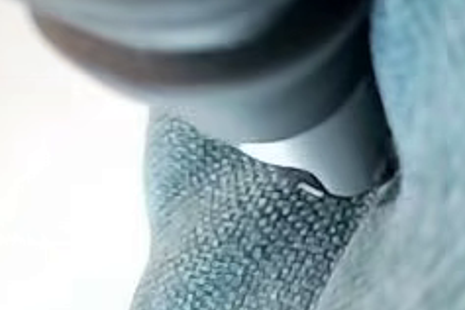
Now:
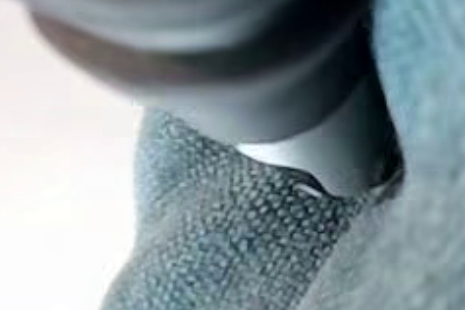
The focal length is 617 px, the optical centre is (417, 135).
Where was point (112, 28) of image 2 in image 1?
on the gripper
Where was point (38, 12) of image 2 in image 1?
on the gripper
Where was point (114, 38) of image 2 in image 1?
on the gripper
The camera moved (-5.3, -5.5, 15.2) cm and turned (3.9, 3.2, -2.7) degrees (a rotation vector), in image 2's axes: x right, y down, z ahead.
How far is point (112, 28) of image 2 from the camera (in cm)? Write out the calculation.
In image 1: it moves with the camera, so can't triangulate
Depth ≈ 6.3 cm
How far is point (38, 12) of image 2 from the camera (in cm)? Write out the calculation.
In image 1: it moves with the camera, so can't triangulate
Depth ≈ 6.6 cm
